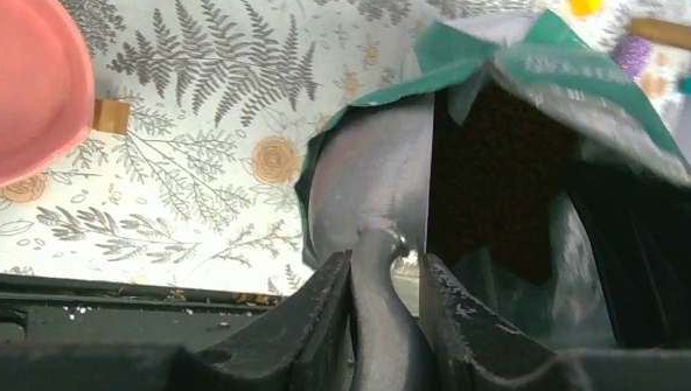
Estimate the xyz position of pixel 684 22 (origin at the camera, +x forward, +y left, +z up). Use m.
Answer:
(0.718, -0.519, 0.265)

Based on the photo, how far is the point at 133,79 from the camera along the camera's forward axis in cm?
36.8

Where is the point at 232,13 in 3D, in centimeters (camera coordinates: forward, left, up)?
(39.5, 8.5, 14.0)

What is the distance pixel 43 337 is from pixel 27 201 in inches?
3.76

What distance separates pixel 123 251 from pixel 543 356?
0.362 metres

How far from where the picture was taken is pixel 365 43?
0.455m

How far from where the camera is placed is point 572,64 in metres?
0.163

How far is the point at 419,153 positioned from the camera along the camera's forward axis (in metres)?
0.153

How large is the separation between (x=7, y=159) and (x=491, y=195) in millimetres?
277

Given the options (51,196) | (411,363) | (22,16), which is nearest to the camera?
(411,363)

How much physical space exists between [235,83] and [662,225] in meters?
0.327

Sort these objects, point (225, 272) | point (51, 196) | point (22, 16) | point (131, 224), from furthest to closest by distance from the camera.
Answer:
1. point (225, 272)
2. point (131, 224)
3. point (51, 196)
4. point (22, 16)

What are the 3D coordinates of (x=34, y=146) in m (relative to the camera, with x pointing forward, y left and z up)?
(0.312, 0.182, 0.029)

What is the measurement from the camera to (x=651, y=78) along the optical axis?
693mm

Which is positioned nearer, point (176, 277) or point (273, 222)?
point (176, 277)

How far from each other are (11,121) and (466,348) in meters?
0.328

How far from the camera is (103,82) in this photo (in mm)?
360

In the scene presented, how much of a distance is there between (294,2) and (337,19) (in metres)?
0.041

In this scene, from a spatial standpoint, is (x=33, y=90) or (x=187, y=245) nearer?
(x=33, y=90)

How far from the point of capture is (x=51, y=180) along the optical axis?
0.353 metres

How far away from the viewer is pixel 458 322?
0.293ft

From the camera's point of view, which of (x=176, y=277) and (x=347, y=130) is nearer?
(x=347, y=130)

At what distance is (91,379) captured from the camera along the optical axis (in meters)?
0.034
